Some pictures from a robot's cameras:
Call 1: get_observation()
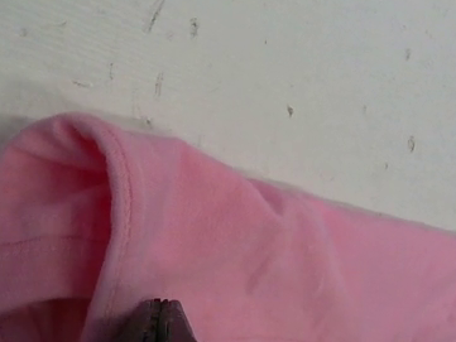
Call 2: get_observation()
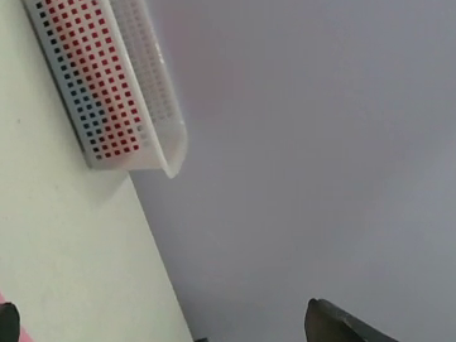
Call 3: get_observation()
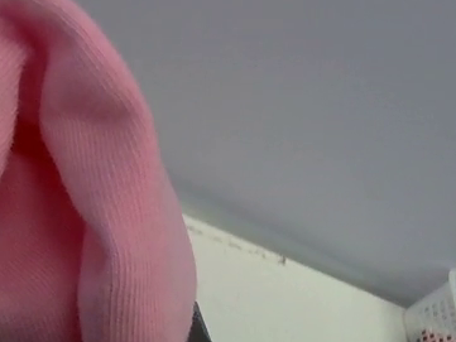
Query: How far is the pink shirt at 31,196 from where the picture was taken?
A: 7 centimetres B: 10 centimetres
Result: B
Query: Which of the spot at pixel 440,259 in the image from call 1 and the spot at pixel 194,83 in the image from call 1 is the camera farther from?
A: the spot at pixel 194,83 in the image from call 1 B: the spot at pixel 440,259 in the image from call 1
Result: B
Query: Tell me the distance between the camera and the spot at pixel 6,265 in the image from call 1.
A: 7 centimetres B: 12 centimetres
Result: B
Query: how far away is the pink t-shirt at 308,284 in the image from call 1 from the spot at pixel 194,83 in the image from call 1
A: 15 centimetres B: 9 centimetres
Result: B
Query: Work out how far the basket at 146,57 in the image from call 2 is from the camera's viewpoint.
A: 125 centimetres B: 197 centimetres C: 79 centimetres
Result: C
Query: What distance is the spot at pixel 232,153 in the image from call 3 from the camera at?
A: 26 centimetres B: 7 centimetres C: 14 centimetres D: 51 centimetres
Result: D
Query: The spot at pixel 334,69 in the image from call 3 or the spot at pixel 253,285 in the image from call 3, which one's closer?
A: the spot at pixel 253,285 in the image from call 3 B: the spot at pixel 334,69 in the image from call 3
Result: B
